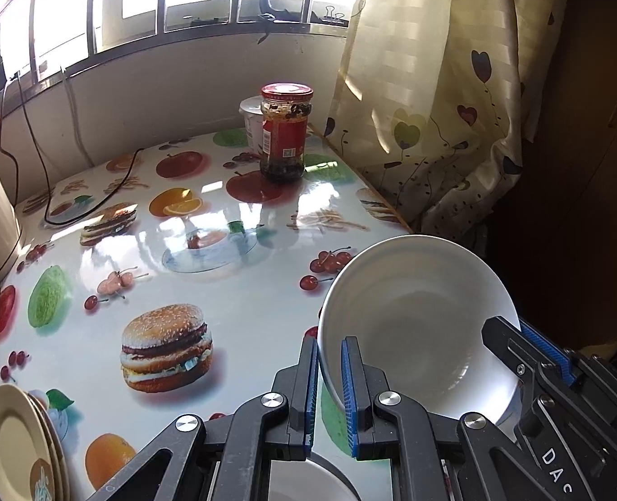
Which is at less depth: point <289, 128> or point <428, 220>?
Point <289, 128>.
What's the camera's distance to point <163, 366>?
Roughly 0.200 m.
Compute the depth of point <299, 341> in camera coordinates.
Roughly 0.230 m.
Quick one: depth of point <175, 224>?
Roughly 0.316 m.
which is nearer, point <334, 70> or point <523, 174>
Point <334, 70>.
